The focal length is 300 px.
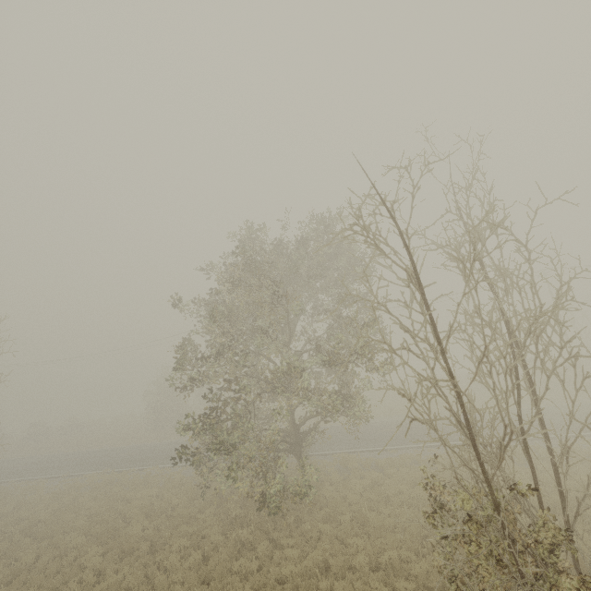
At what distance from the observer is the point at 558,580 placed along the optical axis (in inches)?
185

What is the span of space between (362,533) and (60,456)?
32516 mm

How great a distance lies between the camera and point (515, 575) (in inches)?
167

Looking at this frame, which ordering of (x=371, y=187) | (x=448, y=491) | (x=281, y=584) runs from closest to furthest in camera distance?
(x=371, y=187), (x=448, y=491), (x=281, y=584)

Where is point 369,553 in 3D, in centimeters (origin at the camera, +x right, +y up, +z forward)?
(248, -860, 984)

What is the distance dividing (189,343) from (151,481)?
39.3ft

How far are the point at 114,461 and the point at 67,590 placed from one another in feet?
56.8

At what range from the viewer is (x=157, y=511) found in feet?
50.8

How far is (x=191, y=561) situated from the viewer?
10453mm

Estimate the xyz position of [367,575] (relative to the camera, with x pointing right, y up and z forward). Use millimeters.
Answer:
(2248, -8692, 9164)

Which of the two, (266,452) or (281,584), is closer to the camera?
(281,584)

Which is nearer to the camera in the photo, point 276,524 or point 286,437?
point 276,524

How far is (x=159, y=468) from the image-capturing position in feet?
72.5

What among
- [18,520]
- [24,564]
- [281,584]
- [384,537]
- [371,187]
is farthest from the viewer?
[18,520]

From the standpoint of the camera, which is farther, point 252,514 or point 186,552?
point 252,514

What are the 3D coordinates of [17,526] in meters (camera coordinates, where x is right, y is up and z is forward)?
(-14.84, -12.33, 15.75)

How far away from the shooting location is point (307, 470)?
11.7 metres

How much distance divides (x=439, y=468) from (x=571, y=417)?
1097cm

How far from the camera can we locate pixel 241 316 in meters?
13.5

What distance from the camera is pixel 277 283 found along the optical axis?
1191cm

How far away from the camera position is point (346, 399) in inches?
539
